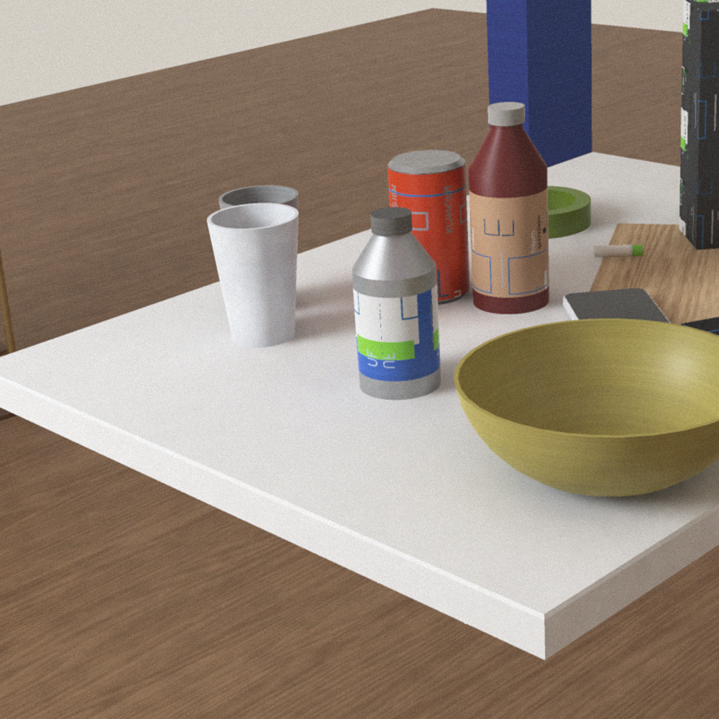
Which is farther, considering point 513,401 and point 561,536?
point 513,401

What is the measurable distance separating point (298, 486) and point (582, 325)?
0.764 feet

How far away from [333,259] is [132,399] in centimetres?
34.6

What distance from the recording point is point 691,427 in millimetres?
897

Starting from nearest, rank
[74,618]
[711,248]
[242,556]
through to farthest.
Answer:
1. [711,248]
2. [74,618]
3. [242,556]

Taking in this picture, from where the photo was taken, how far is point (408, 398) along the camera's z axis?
1.13 meters

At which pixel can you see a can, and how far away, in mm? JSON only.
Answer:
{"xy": [436, 213], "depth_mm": 1281}

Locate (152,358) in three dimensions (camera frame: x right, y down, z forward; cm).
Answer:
(-16.8, -0.1, 123.9)

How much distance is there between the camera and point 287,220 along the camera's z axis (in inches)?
49.36

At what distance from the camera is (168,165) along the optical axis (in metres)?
4.90

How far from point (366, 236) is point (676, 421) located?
1.790ft

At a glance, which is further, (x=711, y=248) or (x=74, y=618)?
(x=74, y=618)

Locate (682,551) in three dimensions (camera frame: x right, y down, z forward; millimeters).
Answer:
(196, 116, 929)

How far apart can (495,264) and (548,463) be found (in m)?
0.38

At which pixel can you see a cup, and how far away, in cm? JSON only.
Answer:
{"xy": [257, 270], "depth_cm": 121.4}

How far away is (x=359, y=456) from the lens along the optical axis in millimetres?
1045

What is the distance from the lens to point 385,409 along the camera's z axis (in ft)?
3.66

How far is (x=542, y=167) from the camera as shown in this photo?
49.36 inches

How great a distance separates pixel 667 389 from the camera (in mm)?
1050
